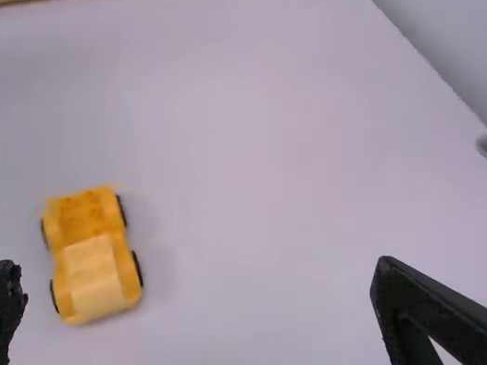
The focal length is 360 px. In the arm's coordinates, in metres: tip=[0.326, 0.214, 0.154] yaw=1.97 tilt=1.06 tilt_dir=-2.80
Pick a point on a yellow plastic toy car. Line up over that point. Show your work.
Yellow plastic toy car: at (95, 283)
Going straight down, the gripper lands at: (173, 352)
Offset right in the picture: about -0.052 m
Offset up in the picture: about 0.036 m
Picture right, in the arm's axes = (cos(yaw), sin(yaw)) = (cos(1.97), sin(1.97)) = (-0.389, 0.921)
Picture up, in the arm's axes = (-sin(yaw), cos(yaw)) = (-0.921, -0.389)
Move = offset right * picture right + offset up * picture up = -0.052 * (-0.389, 0.921) + 0.036 * (-0.921, -0.389) = (-0.013, -0.062) m
Target = tip + move = (0.326, 0.214) + (-0.013, -0.062) = (0.313, 0.152) m
Length of the move = sqrt((-0.013)^2 + (-0.062)^2) = 0.063 m
Lined up before the move (within 0.02 m)? 0.063 >= 0.02, so no
